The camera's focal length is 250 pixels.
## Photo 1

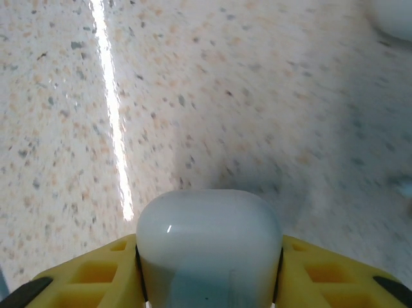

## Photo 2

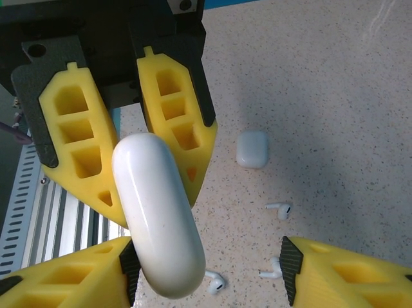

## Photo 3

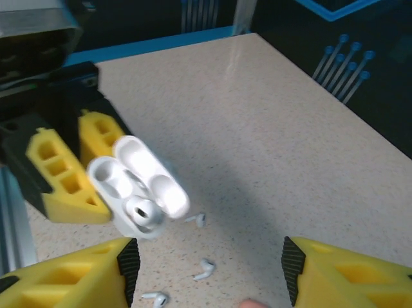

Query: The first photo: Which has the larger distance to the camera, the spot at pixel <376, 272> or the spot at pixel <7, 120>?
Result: spot at pixel <7, 120>
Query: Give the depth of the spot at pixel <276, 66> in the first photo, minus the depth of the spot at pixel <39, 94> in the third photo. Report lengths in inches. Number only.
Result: -2.1
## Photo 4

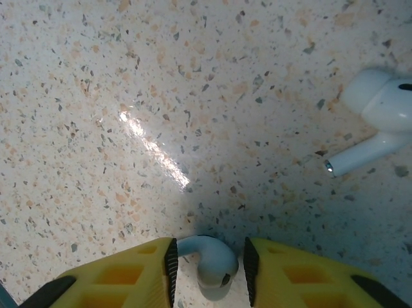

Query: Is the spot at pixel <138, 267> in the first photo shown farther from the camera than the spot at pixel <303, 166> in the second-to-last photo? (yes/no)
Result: no
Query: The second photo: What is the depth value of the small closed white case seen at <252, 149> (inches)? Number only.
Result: 14.2
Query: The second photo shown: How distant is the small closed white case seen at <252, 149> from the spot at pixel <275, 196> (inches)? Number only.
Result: 2.9
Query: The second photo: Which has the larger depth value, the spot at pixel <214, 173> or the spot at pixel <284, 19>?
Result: spot at pixel <284, 19>
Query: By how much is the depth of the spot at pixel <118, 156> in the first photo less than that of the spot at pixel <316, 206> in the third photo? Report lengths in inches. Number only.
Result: 12.8
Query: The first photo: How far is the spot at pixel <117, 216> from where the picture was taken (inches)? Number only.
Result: 5.0
